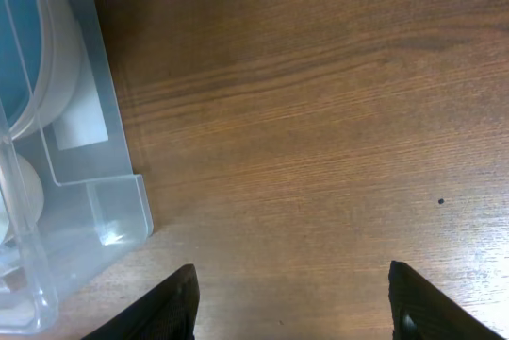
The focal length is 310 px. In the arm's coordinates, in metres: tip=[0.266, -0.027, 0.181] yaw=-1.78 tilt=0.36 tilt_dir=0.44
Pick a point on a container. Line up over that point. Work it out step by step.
Container: at (70, 215)
Where the gripper would land: (335, 179)
Error right in the picture ≈ -0.274 m
Error up in the picture ≈ -0.047 m
Picture right, in the arm's axes = (cos(yaw), sin(yaw)) = (cos(-1.78), sin(-1.78)) = (-0.208, -0.978)
Picture up, in the arm's axes = (-sin(yaw), cos(yaw)) = (0.978, -0.208)
Move = error right × picture right + error up × picture up = -0.274 × (-0.208, -0.978) + (-0.047) × (0.978, -0.208) = (0.011, 0.278) m
Target = tip + move = (0.266, -0.027) + (0.011, 0.278) = (0.277, 0.251) m
Distance to move = √(0.011² + 0.278²) = 0.278 m
Lined up already (within 0.02 m)? 0.278 ≥ 0.02, so no
